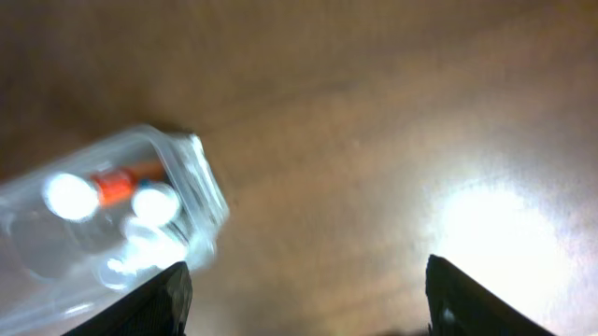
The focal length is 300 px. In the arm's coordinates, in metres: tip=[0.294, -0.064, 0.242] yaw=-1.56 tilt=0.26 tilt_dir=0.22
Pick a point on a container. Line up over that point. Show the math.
Container: at (73, 266)
Where the gripper would land: (310, 159)
Error right in the image ≈ -0.309 m
Error up in the image ≈ -0.145 m
Image right, in the arm's axes = (cos(yaw), sin(yaw)) = (cos(-1.56), sin(-1.56)) = (0.011, -1.000)
Image up, in the arm's axes = (-sin(yaw), cos(yaw)) = (1.000, 0.011)
Move = error right * image right + error up * image up = -0.309 * (0.011, -1.000) + (-0.145) * (1.000, 0.011) = (-0.148, 0.307) m
Goal = tip + move = (0.294, -0.064) + (-0.148, 0.307) = (0.146, 0.243) m
Distance to move = sqrt((-0.148)^2 + 0.307^2) = 0.341 m
Lined up already (within 0.02 m)? 0.341 >= 0.02, so no
